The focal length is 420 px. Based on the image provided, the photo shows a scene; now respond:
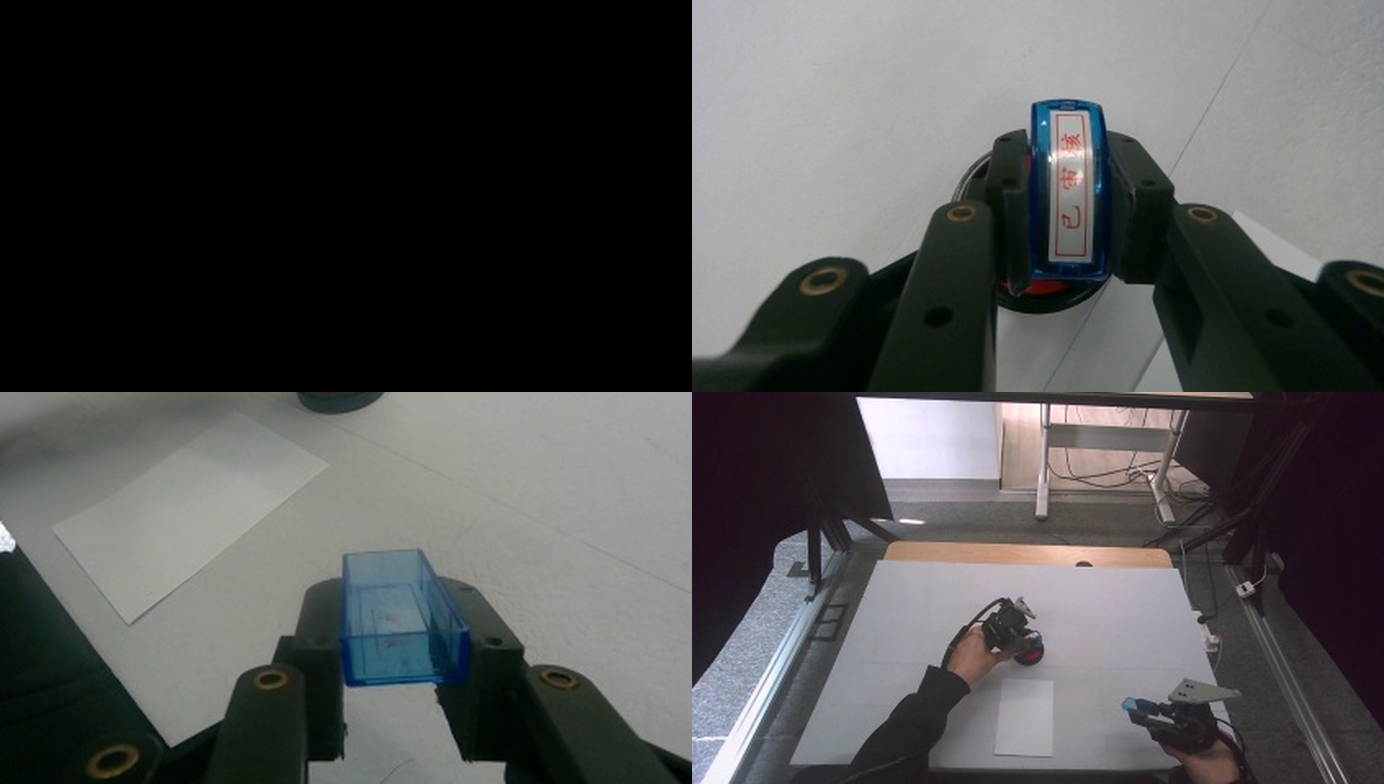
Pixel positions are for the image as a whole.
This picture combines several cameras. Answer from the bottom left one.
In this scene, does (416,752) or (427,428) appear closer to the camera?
(416,752)

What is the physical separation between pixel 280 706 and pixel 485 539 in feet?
0.574

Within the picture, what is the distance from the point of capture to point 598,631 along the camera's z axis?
6.98 inches

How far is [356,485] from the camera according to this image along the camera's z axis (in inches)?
9.85

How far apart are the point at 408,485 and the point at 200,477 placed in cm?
13.7

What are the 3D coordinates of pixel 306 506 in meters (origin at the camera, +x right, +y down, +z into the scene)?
(-0.023, -0.048, 0.247)

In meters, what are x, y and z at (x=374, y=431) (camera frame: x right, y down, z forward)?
(0.018, -0.103, 0.274)

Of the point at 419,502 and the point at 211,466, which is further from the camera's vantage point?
the point at 211,466

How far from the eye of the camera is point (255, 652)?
7.87 inches

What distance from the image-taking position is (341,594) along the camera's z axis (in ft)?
0.344

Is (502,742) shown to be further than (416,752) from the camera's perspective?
No

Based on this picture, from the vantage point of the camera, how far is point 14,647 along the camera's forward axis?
0.224m

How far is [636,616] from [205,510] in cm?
23.7

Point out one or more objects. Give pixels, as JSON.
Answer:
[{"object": "clear blue rectangular plastic cap", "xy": [402, 617]}]

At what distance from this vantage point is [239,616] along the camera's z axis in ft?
0.698

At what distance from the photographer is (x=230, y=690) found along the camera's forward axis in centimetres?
19.1

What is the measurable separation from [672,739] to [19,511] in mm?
387

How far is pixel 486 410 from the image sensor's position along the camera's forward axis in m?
0.267
